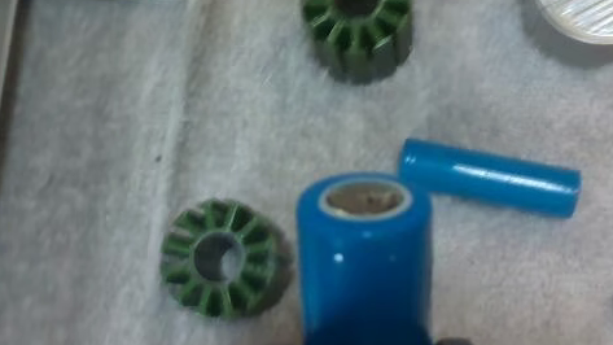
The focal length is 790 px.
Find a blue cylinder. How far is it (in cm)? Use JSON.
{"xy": [445, 169], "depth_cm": 27.4}
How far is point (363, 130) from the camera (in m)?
0.294
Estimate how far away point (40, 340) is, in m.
0.291
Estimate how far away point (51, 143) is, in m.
0.303
